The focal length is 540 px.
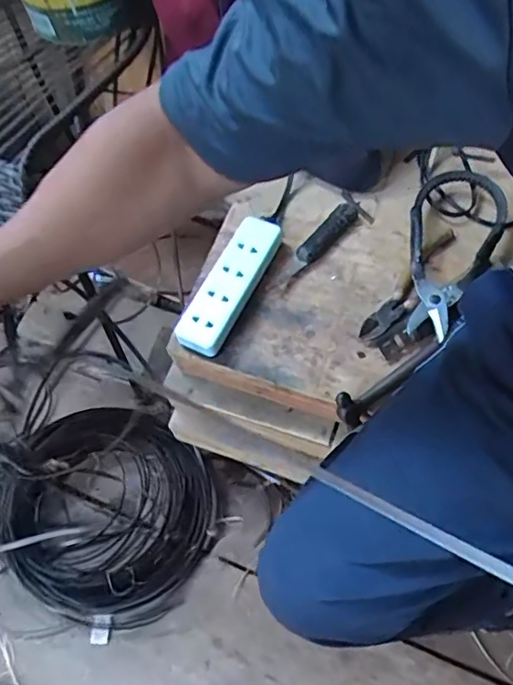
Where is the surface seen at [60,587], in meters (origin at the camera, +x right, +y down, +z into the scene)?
(-0.265, 0.332, 0.729)

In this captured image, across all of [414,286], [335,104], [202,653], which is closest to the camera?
[335,104]

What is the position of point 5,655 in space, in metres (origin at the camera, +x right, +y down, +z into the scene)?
(-0.337, 0.421, 0.724)

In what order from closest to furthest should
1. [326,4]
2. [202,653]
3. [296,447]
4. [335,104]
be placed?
[326,4] → [335,104] → [296,447] → [202,653]

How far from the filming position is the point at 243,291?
1.885 ft

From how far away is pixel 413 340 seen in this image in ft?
1.80

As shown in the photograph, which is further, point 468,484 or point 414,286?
point 414,286

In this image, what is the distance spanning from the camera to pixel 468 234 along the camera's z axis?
612 mm

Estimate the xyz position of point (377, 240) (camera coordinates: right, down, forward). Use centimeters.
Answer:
(14.1, -11.9, 62.9)

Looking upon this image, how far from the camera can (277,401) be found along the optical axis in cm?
60.8

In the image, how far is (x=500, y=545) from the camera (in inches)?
16.19

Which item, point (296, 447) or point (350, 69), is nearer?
point (350, 69)

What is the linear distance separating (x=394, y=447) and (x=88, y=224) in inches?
11.18

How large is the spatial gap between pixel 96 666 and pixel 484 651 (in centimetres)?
51.2

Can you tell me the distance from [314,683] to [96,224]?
2.102 ft

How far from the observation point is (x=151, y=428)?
87.8cm

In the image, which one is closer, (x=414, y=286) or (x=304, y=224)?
(x=414, y=286)

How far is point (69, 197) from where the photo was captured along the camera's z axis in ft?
1.10

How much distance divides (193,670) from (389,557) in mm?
440

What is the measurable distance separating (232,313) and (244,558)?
400mm

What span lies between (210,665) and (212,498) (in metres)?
0.22

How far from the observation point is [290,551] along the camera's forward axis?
0.43 meters

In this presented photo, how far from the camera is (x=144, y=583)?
0.74 meters
